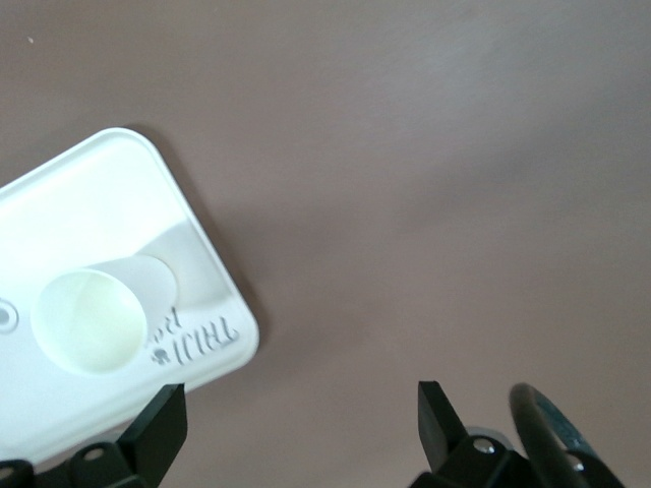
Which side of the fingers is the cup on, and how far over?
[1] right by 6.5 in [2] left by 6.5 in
2
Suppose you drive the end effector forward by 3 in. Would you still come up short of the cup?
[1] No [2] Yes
2
